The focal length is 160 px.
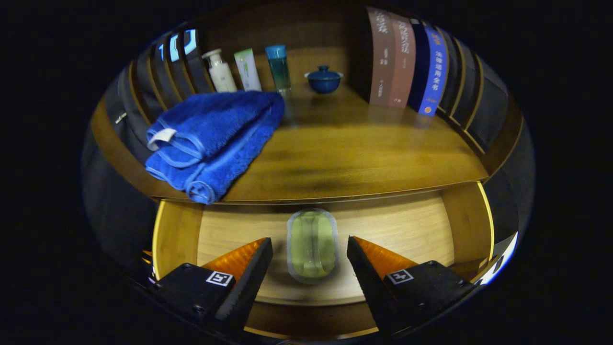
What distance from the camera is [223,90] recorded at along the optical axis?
0.237 m

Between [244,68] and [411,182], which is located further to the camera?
[244,68]

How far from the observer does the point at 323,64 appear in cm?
28.3

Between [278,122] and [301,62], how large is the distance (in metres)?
0.240

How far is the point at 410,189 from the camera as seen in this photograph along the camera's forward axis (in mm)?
132

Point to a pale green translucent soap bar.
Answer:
[312, 244]

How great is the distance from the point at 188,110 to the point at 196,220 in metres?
0.214

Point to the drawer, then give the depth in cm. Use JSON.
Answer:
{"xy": [416, 230], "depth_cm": 18.8}

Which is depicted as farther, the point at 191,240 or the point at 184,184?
the point at 191,240

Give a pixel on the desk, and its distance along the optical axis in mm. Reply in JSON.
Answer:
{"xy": [345, 157], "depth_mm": 164}

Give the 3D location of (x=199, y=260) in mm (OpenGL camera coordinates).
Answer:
(-193, -165, -186)

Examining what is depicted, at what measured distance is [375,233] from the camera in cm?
19.7

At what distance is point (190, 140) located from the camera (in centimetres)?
11.5

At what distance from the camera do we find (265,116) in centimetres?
18.4

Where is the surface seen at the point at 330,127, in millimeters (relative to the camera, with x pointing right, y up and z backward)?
(27, 80, -199)

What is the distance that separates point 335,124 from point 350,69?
0.253 metres

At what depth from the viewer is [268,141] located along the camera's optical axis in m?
0.192

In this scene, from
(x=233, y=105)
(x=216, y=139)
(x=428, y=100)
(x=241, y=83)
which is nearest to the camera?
(x=216, y=139)

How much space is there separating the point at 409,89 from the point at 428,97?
0.131 feet

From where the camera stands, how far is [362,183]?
14.2cm
